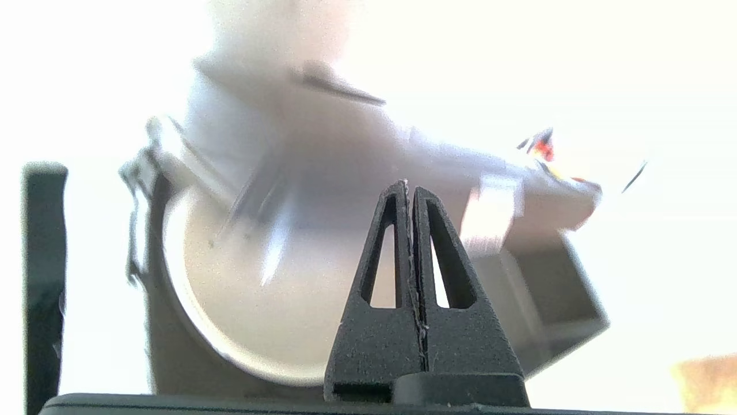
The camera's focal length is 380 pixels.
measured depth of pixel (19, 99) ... 393 mm
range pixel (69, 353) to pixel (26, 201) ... 165 mm
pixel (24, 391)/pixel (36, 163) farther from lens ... pixel (36, 163)
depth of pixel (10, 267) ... 355 mm
